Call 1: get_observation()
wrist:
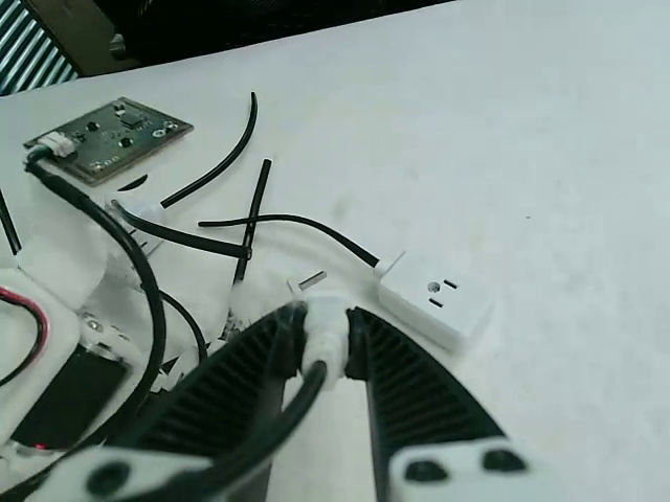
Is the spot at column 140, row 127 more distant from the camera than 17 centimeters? yes
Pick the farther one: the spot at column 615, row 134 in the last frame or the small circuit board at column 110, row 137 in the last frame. the small circuit board at column 110, row 137 in the last frame
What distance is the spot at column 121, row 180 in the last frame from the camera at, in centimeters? 33.5 centimeters
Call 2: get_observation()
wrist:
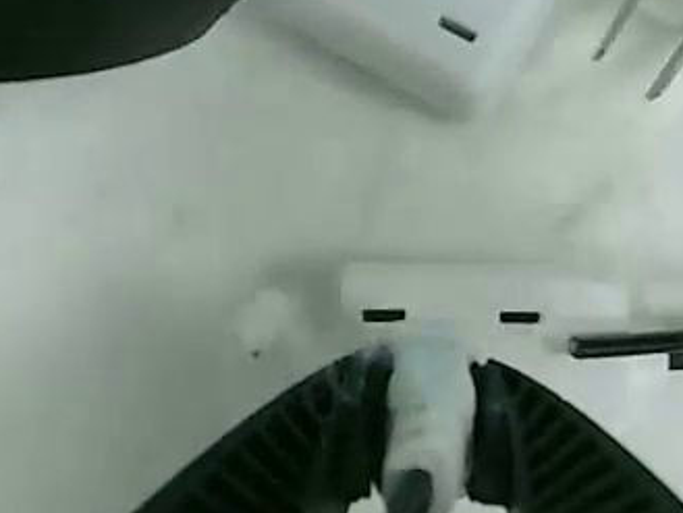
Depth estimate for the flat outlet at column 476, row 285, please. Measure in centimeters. 16.5 centimeters
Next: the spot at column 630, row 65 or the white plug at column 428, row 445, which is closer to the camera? the white plug at column 428, row 445
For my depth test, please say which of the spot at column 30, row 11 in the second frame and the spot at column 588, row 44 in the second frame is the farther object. the spot at column 588, row 44 in the second frame
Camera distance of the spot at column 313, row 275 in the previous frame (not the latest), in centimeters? 25.7 centimeters
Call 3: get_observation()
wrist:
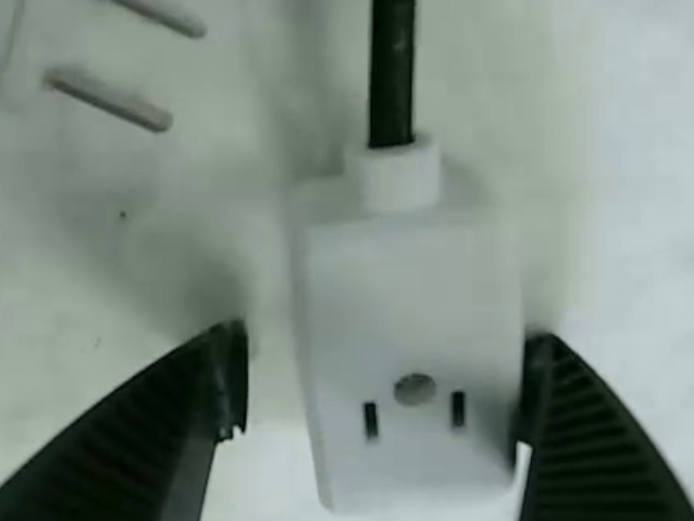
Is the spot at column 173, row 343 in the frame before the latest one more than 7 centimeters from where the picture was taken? yes
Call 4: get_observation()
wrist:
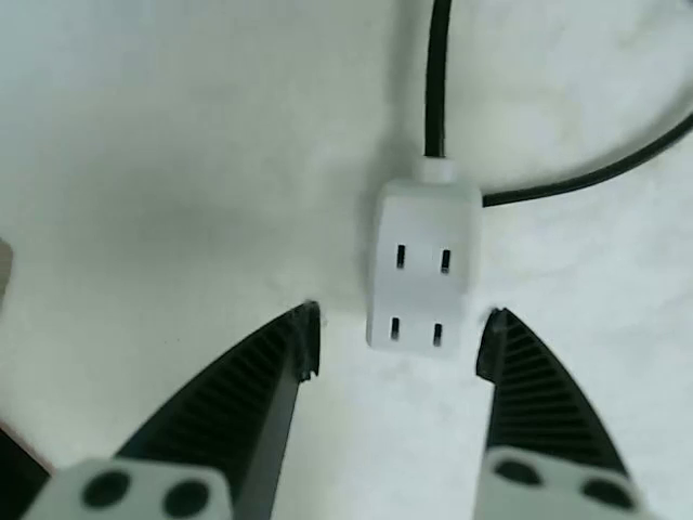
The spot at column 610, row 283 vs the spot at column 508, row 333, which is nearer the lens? the spot at column 508, row 333
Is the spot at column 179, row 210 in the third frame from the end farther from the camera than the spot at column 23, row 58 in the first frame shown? no
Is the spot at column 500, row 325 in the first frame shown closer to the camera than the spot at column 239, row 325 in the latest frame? no
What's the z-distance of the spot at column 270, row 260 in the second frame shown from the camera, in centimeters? 17.1 centimeters
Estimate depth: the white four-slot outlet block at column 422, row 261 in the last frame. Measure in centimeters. 13.4 centimeters
